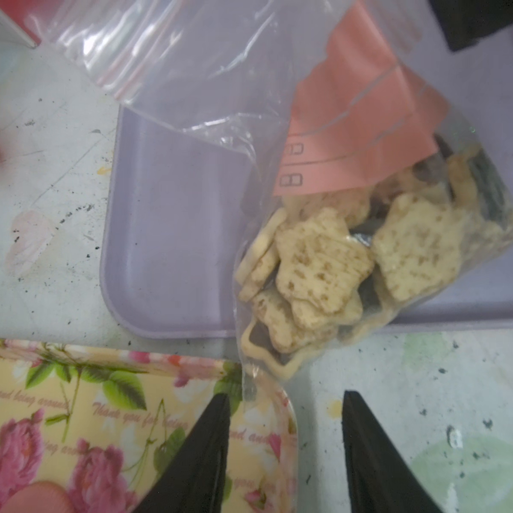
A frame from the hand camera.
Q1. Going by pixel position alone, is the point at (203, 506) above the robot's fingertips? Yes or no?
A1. No.

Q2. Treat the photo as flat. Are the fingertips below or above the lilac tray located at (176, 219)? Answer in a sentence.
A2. The fingertips appear below the lilac tray located at (176, 219) in the photo.

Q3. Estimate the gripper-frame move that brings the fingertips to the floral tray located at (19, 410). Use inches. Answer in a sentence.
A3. The gripper should go 5 in left, 2 in down and 1 in forward.

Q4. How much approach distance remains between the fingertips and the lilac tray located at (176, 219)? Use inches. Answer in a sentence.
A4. The forward offset of the lilac tray located at (176, 219) from the gripper's fingertips along the gripper's pointing direction is 3 in.

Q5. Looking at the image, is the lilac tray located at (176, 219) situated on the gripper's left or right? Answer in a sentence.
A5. With the gripper as reference, the lilac tray located at (176, 219) sits to the left.

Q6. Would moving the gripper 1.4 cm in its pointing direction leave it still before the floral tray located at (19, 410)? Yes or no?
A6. Yes

